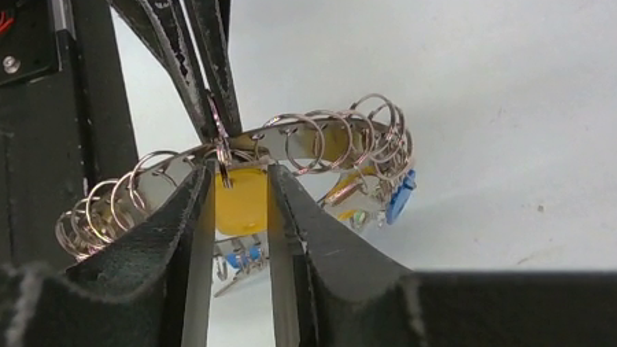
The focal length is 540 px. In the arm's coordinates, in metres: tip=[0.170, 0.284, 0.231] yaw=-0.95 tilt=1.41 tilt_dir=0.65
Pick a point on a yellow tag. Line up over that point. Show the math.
Yellow tag: pixel (240, 206)
Spot straight below the gripper: (259, 220)
Error right in the picture ≈ -0.006 m
Error up in the picture ≈ 0.004 m
Picture right, in the arm's axes = (cos(yaw), sin(yaw)) = (cos(-0.95), sin(-0.95)) = (0.582, -0.813)
Picture up, in the arm's axes = (-sin(yaw), cos(yaw)) = (0.813, 0.582)
Move = error right × picture right + error up × picture up = -0.006 × (0.582, -0.813) + 0.004 × (0.813, 0.582) = (0.000, 0.007) m
Goal = tip + move = (0.170, 0.284) + (0.000, 0.007) = (0.170, 0.291) m
Distance to move = √(0.000² + 0.007²) = 0.007 m
Already lined up (within 0.02 m)? 0.007 < 0.02, so yes
